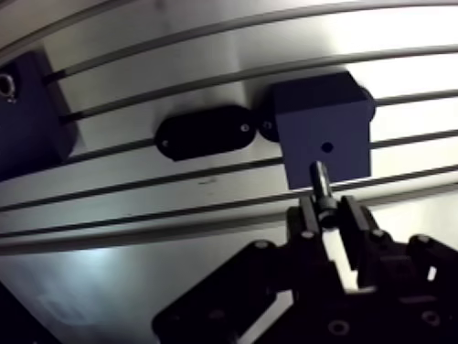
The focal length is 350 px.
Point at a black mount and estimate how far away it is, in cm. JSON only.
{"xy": [205, 133], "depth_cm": 33.5}
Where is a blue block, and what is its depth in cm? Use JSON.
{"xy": [323, 119], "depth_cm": 26.9}
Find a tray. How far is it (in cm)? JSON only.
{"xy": [17, 110], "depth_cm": 32.0}
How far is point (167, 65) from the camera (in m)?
0.31
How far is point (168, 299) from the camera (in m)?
0.50
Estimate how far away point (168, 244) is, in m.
0.43
